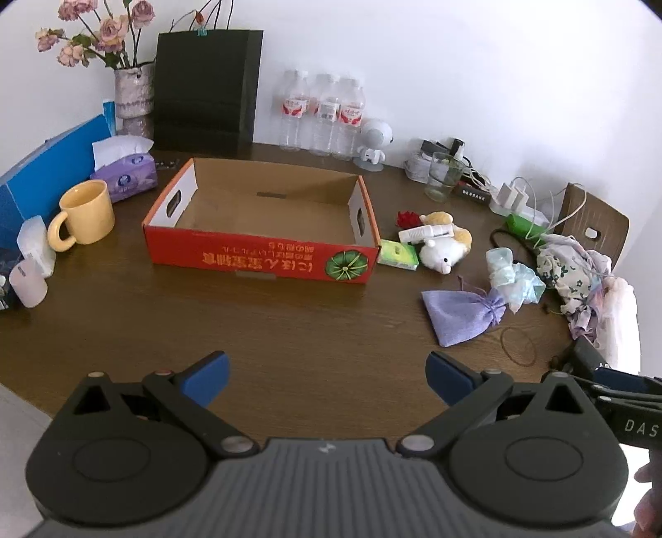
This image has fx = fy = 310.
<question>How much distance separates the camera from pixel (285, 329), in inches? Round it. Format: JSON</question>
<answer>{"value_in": 15}</answer>
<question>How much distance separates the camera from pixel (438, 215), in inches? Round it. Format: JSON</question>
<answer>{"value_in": 22}</answer>
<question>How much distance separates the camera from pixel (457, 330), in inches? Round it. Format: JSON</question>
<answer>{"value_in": 16}</answer>
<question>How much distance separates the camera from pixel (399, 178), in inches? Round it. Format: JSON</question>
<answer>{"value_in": 30}</answer>
